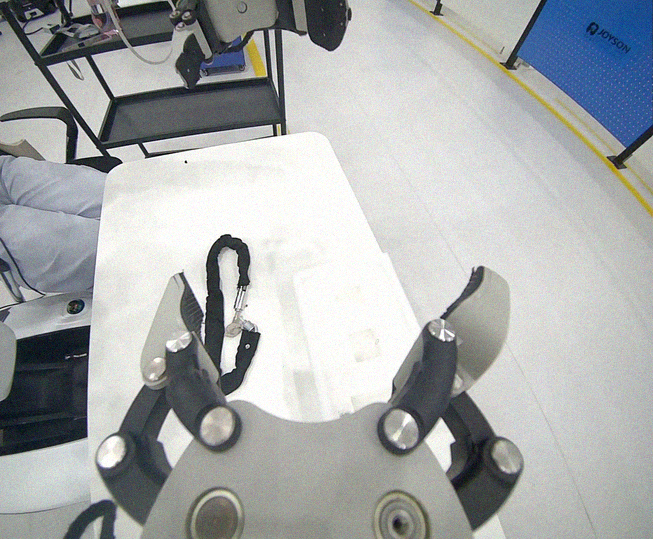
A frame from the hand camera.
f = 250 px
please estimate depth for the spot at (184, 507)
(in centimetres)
4.6
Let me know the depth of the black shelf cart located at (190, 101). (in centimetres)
108.8
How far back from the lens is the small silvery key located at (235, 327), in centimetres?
45.4
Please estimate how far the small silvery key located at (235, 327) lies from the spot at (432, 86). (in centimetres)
249.7
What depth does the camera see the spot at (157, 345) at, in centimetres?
8.5
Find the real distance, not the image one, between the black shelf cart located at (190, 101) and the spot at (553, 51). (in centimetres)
287.5
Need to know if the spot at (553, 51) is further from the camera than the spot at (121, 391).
Yes.
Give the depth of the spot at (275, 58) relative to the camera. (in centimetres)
207.9
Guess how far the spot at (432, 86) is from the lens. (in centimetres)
198.1
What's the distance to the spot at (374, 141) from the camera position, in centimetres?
161.8
